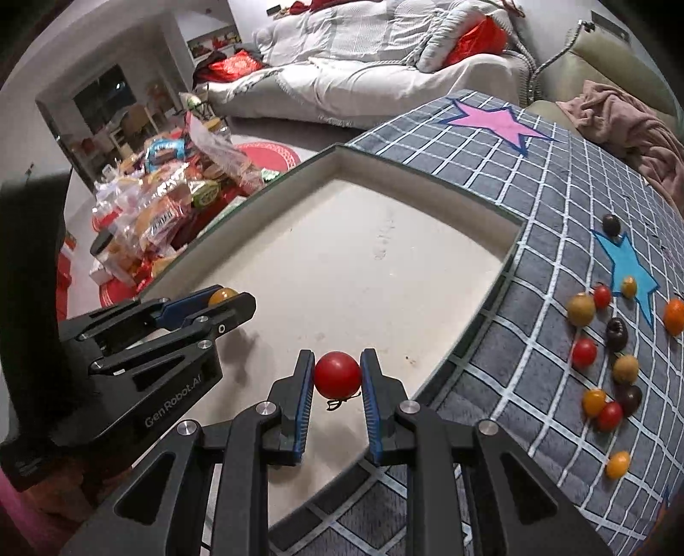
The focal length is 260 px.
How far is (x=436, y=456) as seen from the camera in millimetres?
54

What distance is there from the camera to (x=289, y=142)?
1508 mm

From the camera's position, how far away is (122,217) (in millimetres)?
450

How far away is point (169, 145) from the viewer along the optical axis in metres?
0.619

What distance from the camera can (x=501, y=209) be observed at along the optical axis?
0.563 feet

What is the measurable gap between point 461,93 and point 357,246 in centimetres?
50.9

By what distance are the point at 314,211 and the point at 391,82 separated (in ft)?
3.351

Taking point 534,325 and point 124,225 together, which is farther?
point 124,225

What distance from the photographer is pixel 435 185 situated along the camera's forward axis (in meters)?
0.206

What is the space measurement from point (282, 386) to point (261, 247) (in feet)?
0.552

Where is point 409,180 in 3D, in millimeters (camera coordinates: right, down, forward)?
(69, -104, 223)

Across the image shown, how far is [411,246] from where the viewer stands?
0.204m

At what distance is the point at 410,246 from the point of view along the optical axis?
8.02 inches

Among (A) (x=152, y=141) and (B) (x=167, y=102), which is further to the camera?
(B) (x=167, y=102)

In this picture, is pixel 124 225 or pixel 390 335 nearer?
pixel 390 335

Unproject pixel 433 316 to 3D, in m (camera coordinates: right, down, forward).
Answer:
(0.067, 0.017, 0.170)

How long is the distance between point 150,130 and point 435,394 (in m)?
5.437

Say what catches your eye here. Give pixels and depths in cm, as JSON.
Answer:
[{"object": "grey checked cloth", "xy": [534, 214], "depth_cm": 20.4}, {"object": "red tomato", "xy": [337, 374], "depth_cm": 10.5}]
